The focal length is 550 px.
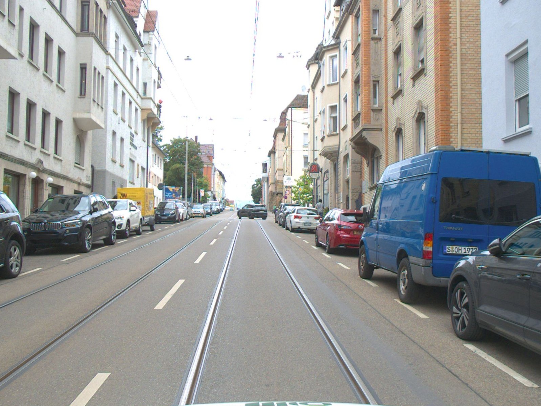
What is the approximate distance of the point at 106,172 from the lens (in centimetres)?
3435

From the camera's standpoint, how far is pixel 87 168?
30.2m

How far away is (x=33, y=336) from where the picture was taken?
6111 mm

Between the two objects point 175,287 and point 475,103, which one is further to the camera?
point 475,103

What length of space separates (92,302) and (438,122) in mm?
13119

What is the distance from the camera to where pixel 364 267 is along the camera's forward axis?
12000 millimetres

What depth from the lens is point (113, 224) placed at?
19.3 m

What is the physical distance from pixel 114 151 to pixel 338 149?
15121 mm

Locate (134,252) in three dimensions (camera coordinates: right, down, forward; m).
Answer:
(-4.15, 1.45, 16.52)

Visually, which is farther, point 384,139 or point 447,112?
point 384,139

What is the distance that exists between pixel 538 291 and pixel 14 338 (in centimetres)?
548

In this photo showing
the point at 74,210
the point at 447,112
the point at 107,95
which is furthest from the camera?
the point at 107,95

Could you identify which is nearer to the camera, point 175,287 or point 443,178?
point 443,178

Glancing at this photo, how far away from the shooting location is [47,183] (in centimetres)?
2403

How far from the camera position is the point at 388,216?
10.1m

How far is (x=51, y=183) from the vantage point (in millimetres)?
24091

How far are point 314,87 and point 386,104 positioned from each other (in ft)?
82.8

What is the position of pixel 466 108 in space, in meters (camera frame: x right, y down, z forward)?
(6.01, -2.76, 16.87)

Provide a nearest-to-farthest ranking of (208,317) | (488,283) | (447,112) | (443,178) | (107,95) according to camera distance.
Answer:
(488,283), (208,317), (443,178), (447,112), (107,95)

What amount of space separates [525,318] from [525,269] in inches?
17.4

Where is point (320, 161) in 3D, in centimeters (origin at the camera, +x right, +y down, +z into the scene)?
(412, -328, 4550)

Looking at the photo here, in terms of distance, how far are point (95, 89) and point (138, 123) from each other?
15744 millimetres

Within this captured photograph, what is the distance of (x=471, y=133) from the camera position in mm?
17478
